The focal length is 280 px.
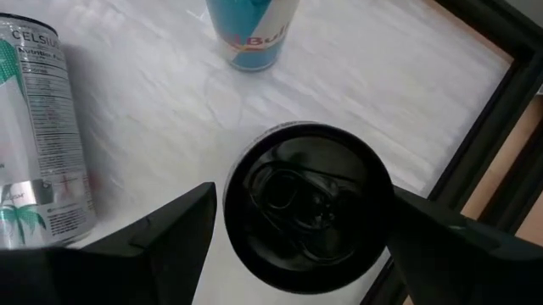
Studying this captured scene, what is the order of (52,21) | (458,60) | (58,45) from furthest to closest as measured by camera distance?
(458,60) → (52,21) → (58,45)

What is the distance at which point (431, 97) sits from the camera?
0.820ft

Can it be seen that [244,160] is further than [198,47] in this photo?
No

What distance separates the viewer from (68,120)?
198 millimetres

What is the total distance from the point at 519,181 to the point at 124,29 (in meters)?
0.37

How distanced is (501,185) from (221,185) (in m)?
0.26

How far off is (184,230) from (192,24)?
0.691 feet

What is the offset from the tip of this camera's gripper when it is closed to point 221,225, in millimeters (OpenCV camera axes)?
(-53, 47, 131)

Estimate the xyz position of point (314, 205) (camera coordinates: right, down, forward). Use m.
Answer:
(0.015, 0.019, 0.094)

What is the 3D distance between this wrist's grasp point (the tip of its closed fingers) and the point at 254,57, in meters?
0.12

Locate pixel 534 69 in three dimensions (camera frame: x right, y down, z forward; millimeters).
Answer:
(236, -73, 242)

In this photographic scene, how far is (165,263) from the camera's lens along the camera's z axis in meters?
0.07

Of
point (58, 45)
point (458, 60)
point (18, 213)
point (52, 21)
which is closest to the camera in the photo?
point (18, 213)

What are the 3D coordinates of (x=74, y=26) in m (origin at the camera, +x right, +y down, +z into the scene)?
(-0.166, -0.105, 0.229)

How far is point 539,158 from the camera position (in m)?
0.24

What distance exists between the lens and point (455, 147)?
0.25m

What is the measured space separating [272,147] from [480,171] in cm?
23.8

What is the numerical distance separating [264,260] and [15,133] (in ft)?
0.61

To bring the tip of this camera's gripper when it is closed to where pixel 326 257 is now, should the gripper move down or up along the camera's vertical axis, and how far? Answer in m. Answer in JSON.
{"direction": "down", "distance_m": 0.019}

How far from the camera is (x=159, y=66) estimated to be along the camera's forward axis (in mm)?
234

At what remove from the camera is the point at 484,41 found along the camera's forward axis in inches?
9.92

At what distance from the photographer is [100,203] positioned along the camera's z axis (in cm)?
23.3

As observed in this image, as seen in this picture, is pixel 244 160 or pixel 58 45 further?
pixel 58 45

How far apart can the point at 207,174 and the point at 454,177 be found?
0.730 feet

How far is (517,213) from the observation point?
24.1cm

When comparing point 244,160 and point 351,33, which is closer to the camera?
point 244,160

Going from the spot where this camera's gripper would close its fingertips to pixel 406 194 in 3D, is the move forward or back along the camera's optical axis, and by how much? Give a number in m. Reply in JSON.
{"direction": "back", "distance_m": 0.021}
